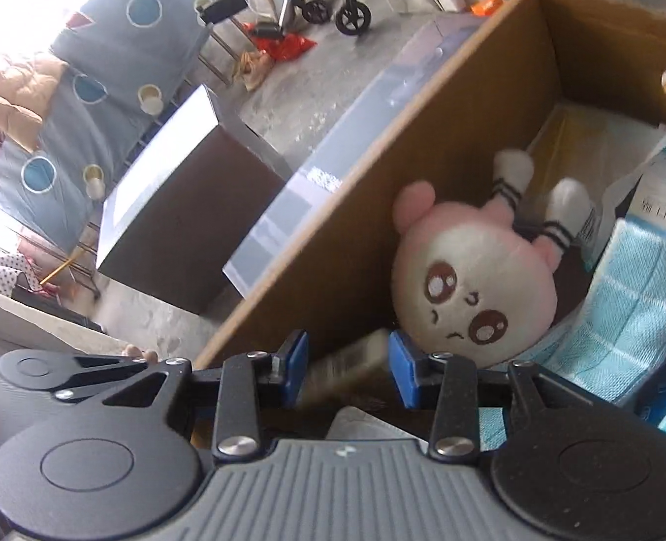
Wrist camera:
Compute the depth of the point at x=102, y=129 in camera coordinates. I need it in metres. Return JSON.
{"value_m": 1.643}
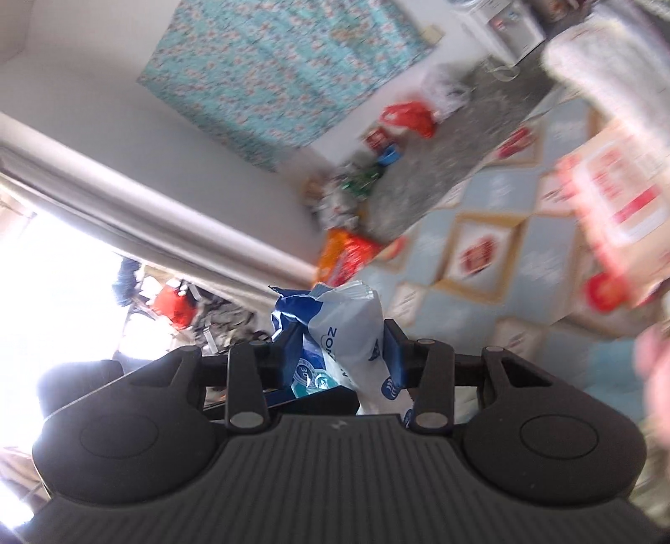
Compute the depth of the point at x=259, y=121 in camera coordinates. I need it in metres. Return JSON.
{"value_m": 1.655}
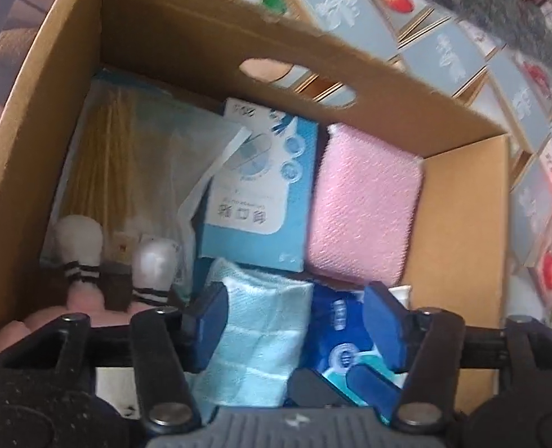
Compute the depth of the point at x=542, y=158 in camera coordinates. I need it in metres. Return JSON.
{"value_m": 0.468}
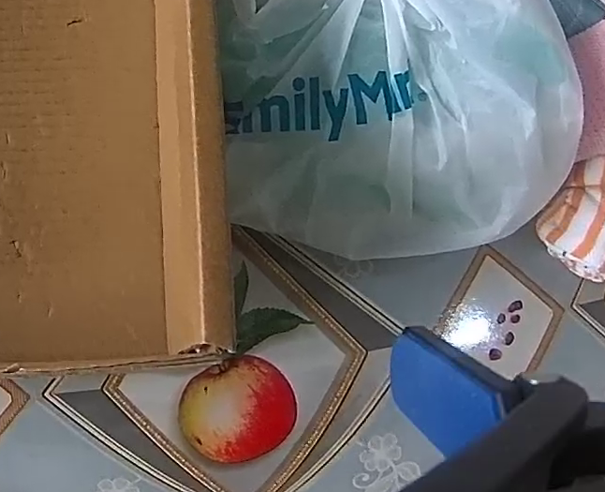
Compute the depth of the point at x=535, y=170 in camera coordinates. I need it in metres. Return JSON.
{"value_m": 0.310}
